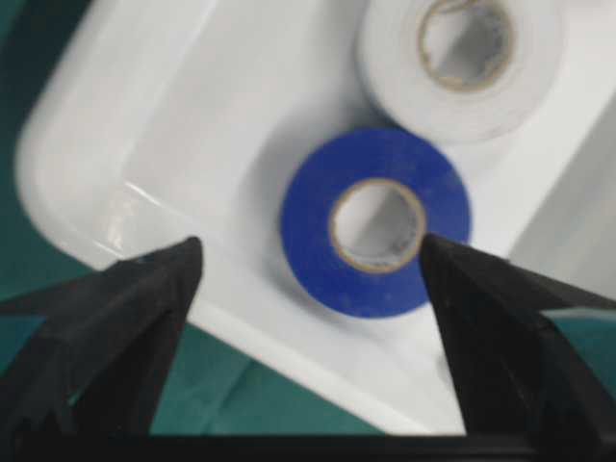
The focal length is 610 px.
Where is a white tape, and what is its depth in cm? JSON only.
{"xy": [458, 71], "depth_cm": 24.4}
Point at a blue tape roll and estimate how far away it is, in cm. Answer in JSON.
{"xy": [364, 154], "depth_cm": 23.8}
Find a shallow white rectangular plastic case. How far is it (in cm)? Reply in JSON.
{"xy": [176, 120], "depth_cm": 25.1}
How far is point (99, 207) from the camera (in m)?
0.228
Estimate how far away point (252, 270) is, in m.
0.259
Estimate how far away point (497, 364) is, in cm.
13.2
